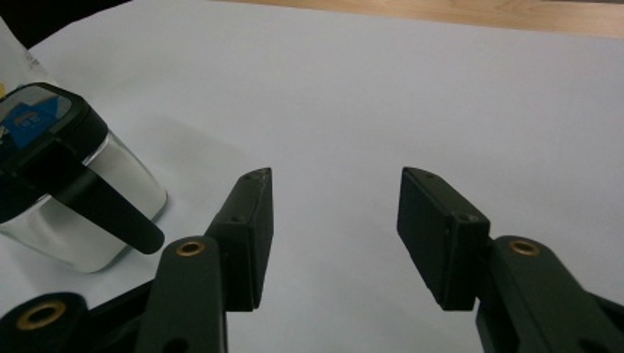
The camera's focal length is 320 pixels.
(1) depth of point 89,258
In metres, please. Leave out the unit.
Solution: 0.19
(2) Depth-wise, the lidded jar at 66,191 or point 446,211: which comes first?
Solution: point 446,211
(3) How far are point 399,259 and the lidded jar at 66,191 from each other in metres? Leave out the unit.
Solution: 0.16
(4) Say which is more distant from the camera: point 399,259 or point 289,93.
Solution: point 289,93
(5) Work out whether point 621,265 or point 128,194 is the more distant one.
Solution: point 128,194
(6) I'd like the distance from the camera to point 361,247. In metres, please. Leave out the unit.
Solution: 0.18
